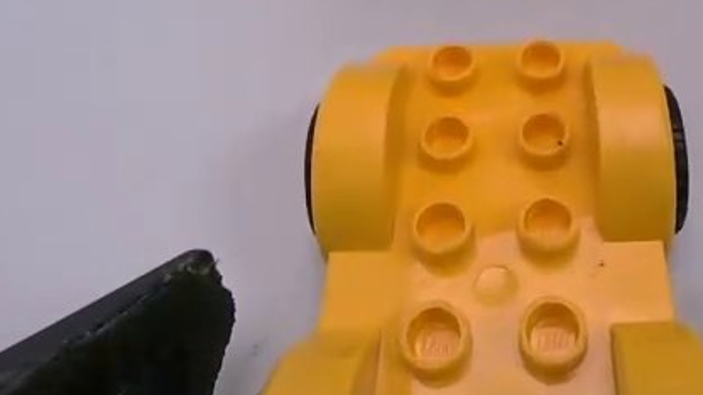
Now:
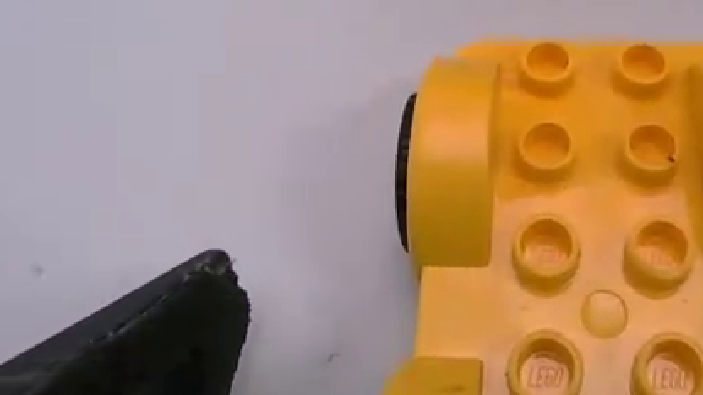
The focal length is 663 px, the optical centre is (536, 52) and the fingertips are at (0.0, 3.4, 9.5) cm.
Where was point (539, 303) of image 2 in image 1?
[436, 279]
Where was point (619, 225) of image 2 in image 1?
[511, 205]
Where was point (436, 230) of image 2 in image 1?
[339, 218]
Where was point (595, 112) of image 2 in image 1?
[495, 105]
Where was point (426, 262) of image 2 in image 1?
[332, 248]
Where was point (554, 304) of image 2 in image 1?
[450, 280]
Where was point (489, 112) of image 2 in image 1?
[388, 109]
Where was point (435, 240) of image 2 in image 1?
[338, 228]
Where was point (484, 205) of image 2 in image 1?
[383, 193]
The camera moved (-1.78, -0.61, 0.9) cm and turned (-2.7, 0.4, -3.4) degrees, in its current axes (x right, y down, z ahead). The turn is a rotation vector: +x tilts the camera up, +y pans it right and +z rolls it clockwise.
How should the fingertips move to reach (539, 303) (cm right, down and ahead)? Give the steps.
In image 1: (436, 279)
Lens distortion: small
With the camera's turn undone = (436, 279) rotated by (2.7, -0.4, 3.4) degrees = (421, 239)
Parallax in x = 421 - 539 = -118 px
Pixels from centre = 421 - 536 = -115 px
Depth = (focal length × move right - pixels from centre × move ahead) / parallax = (663 × (-1.78) - (-115) × 0.9) / (-118) = (-1180.14 - (-103.5)) / (-118) = -1076.64 / (-118) = 9.1 cm
Right of the camera = (x - centre x) × depth / focal length = (539 - 536) × 9.1 / 663 = 0.0 cm
Down from the camera = (y - centre y) × depth / focal length = (303 - 52) × 9.1 / 663 = 3.4 cm
Offset = (right, down, depth) - fingertips = (0.0, 3.4, 9.1) - (0.0, 3.4, 9.5) = (0.0, 0.0, -0.4) cm
Between the fingers? yes
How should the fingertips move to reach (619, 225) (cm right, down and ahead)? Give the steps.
In image 1: (511, 205)
Lens distortion: small
With the camera's turn undone = (511, 205) rotated by (2.7, -0.4, 3.4) degrees = (499, 171)
Parallax in x = 499 - 619 = -120 px
Pixels from centre = 499 - 536 = -37 px
Depth = (focal length × move right - pixels from centre × move ahead) / parallax = (663 × (-1.78) - (-37) × 0.9) / (-120) = (-1180.14 - (-33.3)) / (-120) = -1146.84 / (-120) = 9.6 cm
Right of the camera = (x - centre x) × depth / focal length = (619 - 536) × 9.6 / 663 = 1.2 cm
Down from the camera = (y - centre y) × depth / focal length = (225 - 52) × 9.6 / 663 = 2.5 cm
Offset = (right, down, depth) - fingertips = (1.2, 2.5, 9.6) - (0.0, 3.4, 9.5) = (1.2, -0.9, 0.1) cm
Between the fingers? yes
